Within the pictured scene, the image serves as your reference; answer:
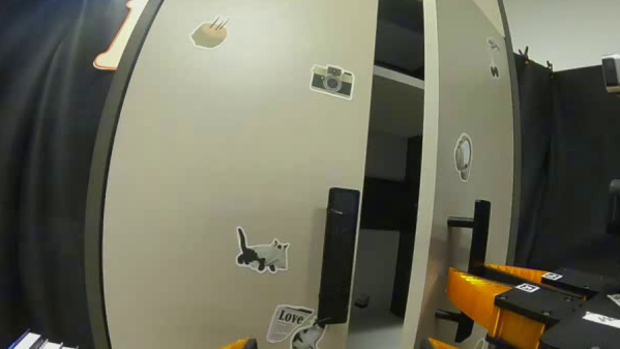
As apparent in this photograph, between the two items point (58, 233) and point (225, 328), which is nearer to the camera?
point (225, 328)

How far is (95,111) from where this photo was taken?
69.5cm

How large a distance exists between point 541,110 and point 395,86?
0.988 m

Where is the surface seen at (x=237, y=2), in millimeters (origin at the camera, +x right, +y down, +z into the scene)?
(-83, -213, 312)

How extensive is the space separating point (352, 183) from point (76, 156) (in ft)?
2.333

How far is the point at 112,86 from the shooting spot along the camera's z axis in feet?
0.854

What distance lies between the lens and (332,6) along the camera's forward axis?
1.143 ft

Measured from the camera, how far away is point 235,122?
30.2cm

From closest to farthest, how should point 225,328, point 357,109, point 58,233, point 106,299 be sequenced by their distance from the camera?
point 106,299 < point 225,328 < point 357,109 < point 58,233

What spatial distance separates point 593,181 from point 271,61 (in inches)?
46.58

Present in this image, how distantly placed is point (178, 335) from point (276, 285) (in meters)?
0.114

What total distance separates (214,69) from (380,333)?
56.2cm

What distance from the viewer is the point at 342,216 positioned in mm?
291

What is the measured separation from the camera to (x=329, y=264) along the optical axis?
0.938 feet

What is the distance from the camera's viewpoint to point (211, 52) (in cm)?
29.9

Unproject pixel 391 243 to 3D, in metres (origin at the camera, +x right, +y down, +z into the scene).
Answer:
(0.178, 0.172, 0.693)

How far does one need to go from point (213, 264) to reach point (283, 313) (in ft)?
0.289

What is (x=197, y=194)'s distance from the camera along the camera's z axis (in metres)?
0.285

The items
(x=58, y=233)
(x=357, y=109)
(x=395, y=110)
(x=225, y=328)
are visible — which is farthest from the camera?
(x=58, y=233)

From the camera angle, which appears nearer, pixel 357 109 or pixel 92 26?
pixel 357 109

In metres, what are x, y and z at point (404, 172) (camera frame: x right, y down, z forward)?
(0.206, -0.007, 0.706)

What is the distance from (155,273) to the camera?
0.263 meters

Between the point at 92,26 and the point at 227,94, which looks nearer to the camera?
the point at 227,94
